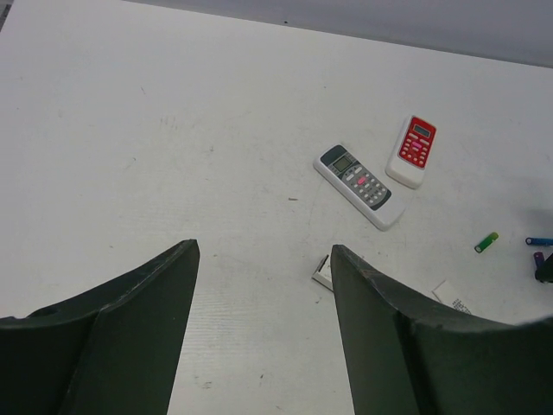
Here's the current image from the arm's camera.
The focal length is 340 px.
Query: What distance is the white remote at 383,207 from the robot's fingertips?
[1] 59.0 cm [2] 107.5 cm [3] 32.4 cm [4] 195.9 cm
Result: [3]
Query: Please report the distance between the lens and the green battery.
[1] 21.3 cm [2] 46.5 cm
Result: [2]
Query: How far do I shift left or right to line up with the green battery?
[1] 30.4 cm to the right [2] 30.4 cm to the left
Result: [1]
